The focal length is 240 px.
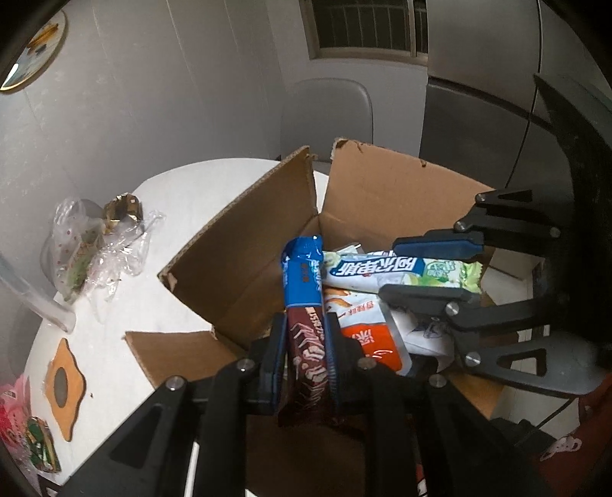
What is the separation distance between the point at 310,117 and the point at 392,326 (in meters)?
0.974

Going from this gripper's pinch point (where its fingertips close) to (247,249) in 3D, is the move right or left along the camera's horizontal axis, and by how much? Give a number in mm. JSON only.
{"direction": "left", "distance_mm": 38}

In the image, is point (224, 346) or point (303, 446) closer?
point (303, 446)

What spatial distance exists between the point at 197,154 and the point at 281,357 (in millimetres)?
1384

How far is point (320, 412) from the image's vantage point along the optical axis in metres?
0.094

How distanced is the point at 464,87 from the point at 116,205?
3.721ft

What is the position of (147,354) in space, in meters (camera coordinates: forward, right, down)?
(0.091, -0.080, 0.048)

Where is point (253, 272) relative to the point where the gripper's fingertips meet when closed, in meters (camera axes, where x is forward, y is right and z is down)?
(0.038, -0.038, -0.024)

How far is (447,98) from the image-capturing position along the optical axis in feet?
1.921

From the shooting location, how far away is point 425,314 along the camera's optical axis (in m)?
0.111

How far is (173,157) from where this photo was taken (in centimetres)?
102.1

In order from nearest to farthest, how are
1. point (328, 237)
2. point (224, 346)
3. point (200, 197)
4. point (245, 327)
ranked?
1. point (224, 346)
2. point (245, 327)
3. point (328, 237)
4. point (200, 197)

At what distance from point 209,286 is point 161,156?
3.929 ft

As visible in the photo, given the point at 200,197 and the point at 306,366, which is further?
the point at 200,197

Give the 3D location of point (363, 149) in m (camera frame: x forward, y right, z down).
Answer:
(0.172, 0.047, -0.088)

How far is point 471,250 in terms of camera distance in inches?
4.39

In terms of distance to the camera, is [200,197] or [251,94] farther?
[251,94]

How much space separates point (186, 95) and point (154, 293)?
1156 mm

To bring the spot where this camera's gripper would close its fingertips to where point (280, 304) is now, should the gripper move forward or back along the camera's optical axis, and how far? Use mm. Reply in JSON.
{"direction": "forward", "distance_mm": 89}

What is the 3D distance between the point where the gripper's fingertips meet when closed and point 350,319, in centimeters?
3.3

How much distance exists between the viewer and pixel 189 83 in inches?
34.42

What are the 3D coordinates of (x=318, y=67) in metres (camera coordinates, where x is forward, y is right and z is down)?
(1.299, 0.096, -1.397)

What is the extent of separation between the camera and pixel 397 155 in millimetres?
159

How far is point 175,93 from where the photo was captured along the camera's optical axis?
84.7 centimetres

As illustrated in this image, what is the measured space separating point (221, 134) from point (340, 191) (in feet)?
4.536

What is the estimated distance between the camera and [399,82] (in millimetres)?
1163

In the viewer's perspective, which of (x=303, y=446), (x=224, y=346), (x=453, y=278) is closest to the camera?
(x=303, y=446)
